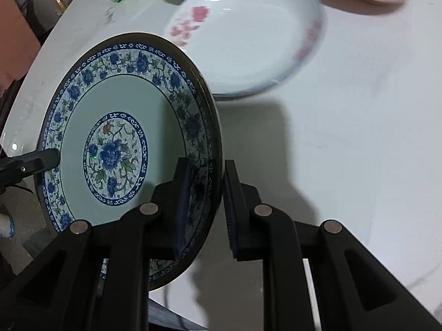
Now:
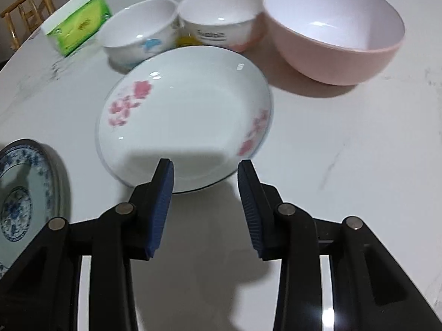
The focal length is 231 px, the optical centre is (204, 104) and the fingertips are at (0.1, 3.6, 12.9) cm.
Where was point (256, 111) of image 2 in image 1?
[309, 22]
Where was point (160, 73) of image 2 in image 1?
out of view
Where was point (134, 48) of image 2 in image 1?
out of view
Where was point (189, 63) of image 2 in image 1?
out of view
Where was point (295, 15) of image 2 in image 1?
out of view
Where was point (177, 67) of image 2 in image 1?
out of view
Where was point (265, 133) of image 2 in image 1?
[320, 40]
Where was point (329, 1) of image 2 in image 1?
out of view
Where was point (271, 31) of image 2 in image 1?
out of view
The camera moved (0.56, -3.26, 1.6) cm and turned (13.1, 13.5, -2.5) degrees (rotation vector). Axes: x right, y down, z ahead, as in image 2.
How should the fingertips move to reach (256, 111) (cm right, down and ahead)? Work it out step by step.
Same point in image 1: (309, 22)
Lens distortion: too large to triangulate
Estimated depth ~ 20.7 cm
Right of the camera = (x - centre x) * depth / focal length = (256 - 204) * 20.7 / 231 = 4.7 cm
Down from the camera = (y - centre y) * depth / focal length = (111 - 104) * 20.7 / 231 = 0.6 cm
From the fingertips = (right, down, depth) - fingertips = (4.7, 0.6, 20.7) - (0.1, 3.6, 12.9) = (4.6, -3.0, 7.8) cm
Would closing now pinch that exact spot? no
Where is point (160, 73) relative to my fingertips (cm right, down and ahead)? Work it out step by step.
Same point in image 1: out of view, so can't triangulate
Estimated depth ~ 26.6 cm
Right of the camera = (x - centre x) * depth / focal length = (160 - 204) * 26.6 / 231 = -5.1 cm
Down from the camera = (y - centre y) * depth / focal length = (73 - 104) * 26.6 / 231 = -3.6 cm
From the fingertips = (right, down, depth) - fingertips = (-5.1, -3.6, 26.6) - (0.1, 3.6, 12.9) = (-5.2, -7.2, 13.7) cm
Would closing now pinch that exact spot? no
